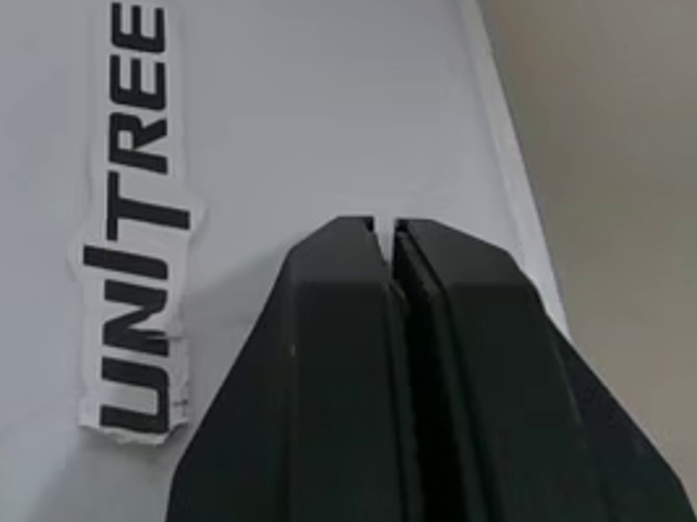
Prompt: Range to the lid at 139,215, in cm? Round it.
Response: 11

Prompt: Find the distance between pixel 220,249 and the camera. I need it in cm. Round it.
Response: 11

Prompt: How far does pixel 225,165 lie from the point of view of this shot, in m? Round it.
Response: 0.11

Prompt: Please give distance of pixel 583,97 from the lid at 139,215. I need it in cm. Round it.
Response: 6

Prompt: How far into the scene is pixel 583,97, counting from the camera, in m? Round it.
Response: 0.14

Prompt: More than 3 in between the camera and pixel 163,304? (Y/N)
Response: Y

